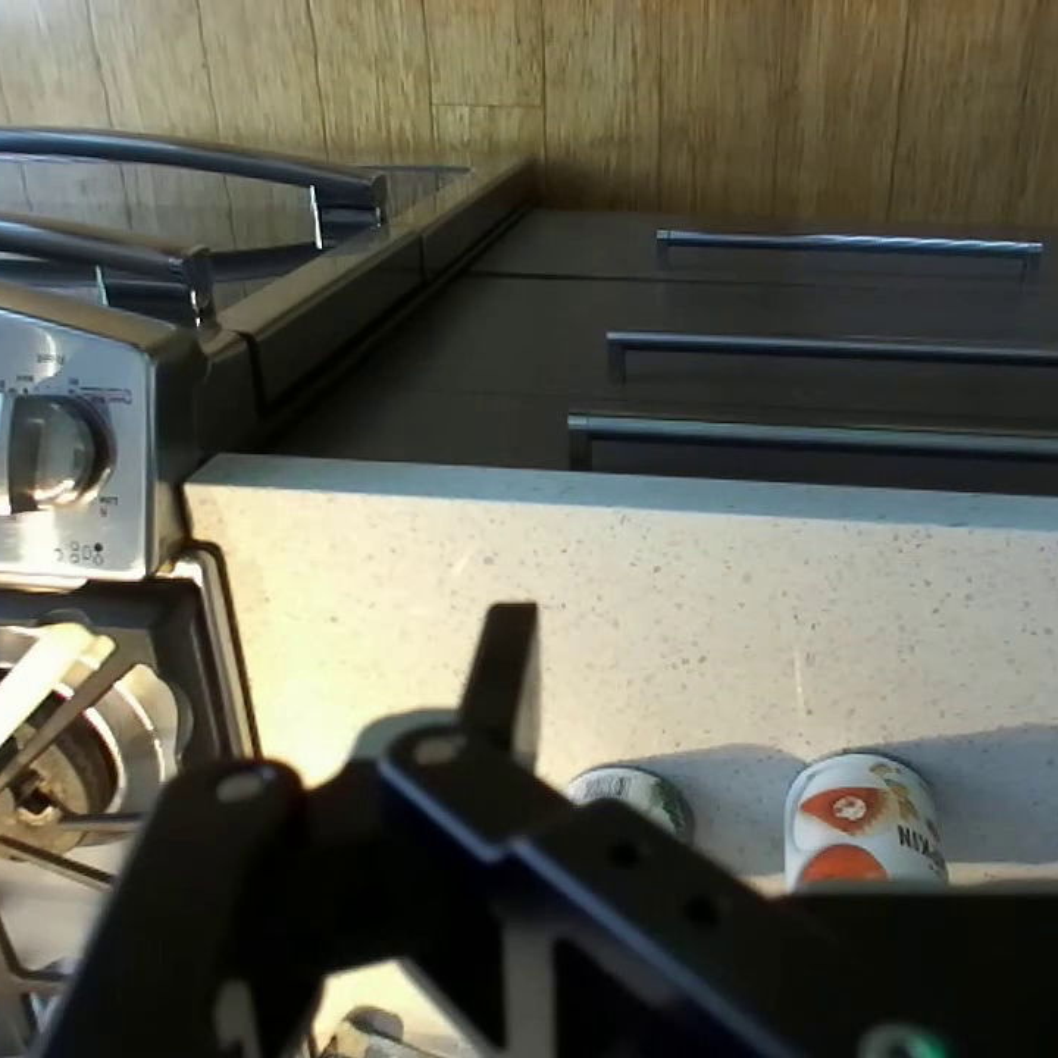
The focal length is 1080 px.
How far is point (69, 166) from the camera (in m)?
1.03
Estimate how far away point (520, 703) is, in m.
0.13
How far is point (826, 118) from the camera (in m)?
1.21
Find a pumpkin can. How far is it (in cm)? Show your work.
Location: (864, 823)
Endpoints: (785, 821), (935, 816)
Apparent size = √((935 − 785)² + (821 − 816)²) = 150 px
Physical size ≈ 6.8 cm
Distance = focal length × physical size / apparent size = 1080 × 6.8 / 150 = 49.0 cm
